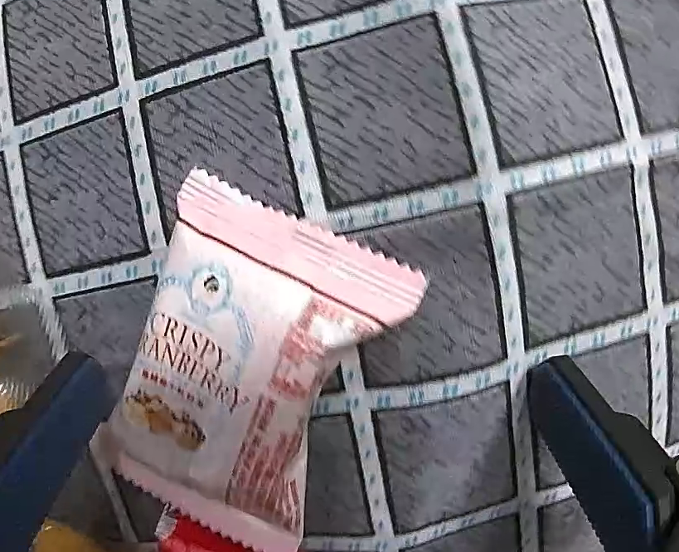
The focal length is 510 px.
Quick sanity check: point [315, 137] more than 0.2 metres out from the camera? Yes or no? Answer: no
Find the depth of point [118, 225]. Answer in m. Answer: 0.116 metres
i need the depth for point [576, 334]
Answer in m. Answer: 0.107 metres
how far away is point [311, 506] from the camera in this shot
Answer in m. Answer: 0.124 metres
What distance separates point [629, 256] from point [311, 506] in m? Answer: 0.098 metres
